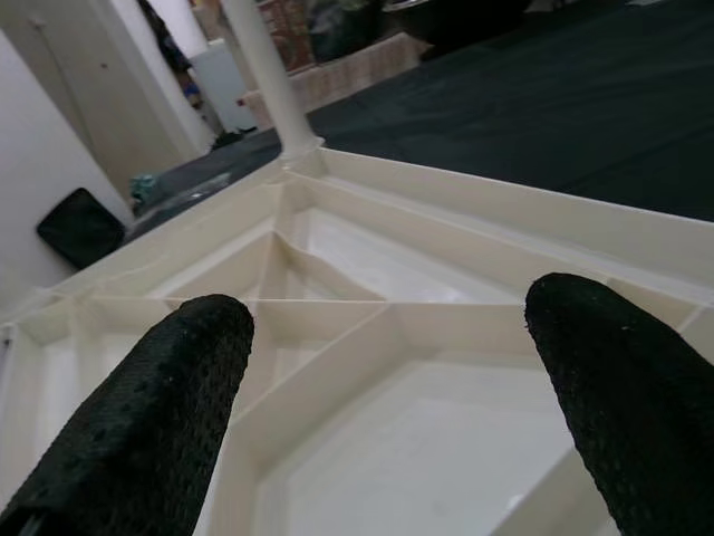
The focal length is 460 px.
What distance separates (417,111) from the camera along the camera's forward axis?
1.889 feet

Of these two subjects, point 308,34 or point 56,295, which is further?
point 308,34

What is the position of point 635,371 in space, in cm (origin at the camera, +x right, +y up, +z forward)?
(4.1, -1.5, 6.8)

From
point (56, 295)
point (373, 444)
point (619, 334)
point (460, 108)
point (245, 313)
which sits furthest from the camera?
point (460, 108)

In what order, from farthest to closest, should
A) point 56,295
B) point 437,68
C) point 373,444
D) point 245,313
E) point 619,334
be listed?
1. point 437,68
2. point 56,295
3. point 373,444
4. point 245,313
5. point 619,334

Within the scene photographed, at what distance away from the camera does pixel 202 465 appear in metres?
0.075

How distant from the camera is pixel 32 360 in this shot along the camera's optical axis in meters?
0.346

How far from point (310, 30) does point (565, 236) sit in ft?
3.172

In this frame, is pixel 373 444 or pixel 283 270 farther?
pixel 283 270

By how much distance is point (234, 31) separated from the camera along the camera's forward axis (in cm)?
44.0

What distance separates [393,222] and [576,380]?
25.2 cm

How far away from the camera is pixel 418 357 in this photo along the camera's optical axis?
0.228 metres

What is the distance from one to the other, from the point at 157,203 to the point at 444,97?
1.342 ft

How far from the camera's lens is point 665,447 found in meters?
0.061

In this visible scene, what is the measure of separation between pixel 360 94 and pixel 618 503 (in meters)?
0.760

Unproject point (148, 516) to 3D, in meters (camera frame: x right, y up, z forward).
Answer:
(-0.029, -0.033, 0.060)

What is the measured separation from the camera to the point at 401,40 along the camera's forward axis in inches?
40.23

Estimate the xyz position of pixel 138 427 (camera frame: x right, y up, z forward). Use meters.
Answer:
(-0.030, -0.021, 0.059)

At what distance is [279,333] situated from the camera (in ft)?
0.863

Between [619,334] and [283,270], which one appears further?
[283,270]

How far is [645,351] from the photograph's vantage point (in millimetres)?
68

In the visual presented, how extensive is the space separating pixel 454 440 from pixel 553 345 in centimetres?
10.8

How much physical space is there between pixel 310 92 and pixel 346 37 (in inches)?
5.76
